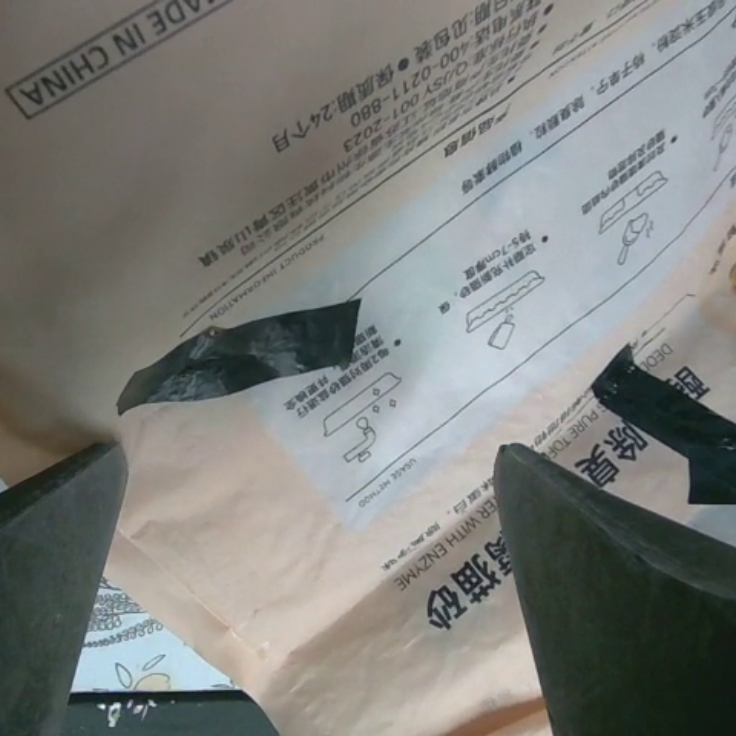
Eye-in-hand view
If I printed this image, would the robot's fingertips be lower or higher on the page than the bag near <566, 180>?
lower
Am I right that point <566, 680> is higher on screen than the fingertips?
no
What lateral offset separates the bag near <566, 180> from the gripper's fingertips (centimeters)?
7 cm right
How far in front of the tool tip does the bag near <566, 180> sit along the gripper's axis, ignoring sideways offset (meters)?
0.07 m
